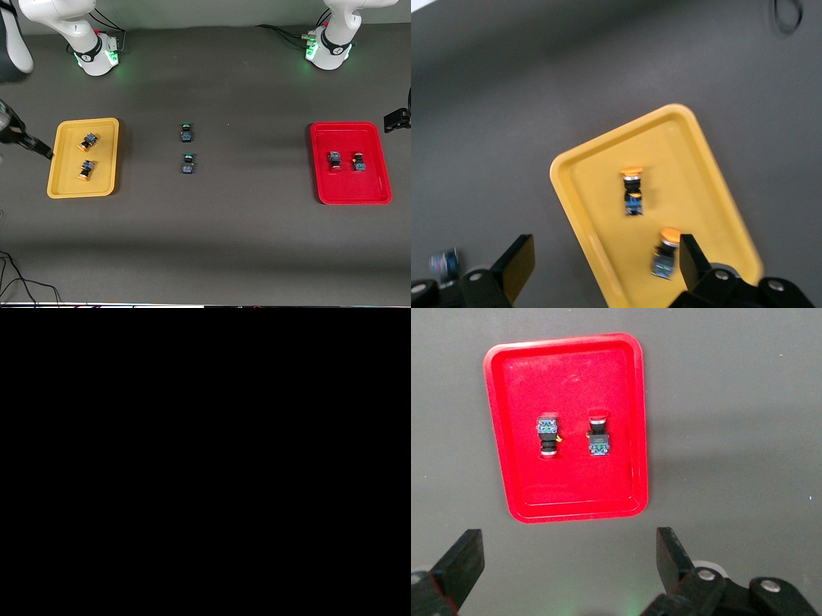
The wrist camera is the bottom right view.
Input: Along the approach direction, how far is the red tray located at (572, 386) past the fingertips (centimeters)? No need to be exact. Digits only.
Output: 38
